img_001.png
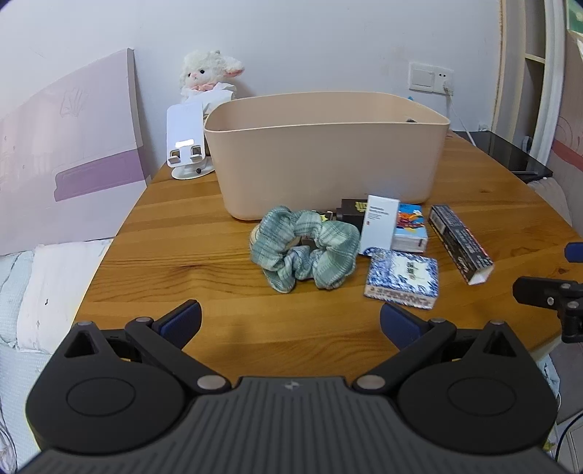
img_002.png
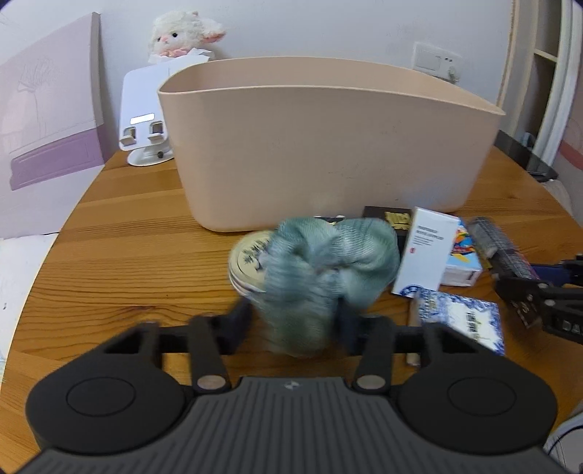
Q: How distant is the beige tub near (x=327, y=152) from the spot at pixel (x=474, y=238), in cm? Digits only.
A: 16.4
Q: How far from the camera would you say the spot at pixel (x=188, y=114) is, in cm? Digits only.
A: 13.7
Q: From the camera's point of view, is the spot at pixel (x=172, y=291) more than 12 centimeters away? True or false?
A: True
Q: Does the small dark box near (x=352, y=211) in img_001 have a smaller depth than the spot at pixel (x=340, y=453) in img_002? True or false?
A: False
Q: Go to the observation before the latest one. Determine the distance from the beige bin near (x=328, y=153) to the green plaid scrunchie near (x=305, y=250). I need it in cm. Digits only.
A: 10.5
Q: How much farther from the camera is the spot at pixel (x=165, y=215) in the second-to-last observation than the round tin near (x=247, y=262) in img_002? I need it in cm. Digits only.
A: 19.1
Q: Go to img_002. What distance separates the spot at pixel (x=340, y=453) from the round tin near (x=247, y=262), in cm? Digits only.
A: 14.2
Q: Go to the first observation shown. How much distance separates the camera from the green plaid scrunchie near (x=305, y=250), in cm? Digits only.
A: 23.9
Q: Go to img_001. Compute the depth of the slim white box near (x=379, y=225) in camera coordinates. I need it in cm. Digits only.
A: 25.8
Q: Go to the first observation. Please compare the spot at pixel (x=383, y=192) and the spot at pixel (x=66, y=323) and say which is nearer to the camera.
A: spot at pixel (x=383, y=192)
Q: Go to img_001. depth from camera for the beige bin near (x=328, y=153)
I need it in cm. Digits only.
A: 26.8
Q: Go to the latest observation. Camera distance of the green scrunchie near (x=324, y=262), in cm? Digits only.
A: 13.0
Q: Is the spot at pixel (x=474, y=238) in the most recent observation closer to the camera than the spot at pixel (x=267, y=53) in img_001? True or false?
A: True
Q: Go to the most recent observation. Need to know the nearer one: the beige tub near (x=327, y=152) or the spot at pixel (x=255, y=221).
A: beige tub near (x=327, y=152)
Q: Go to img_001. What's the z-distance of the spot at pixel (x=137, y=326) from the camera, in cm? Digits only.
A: 8.5
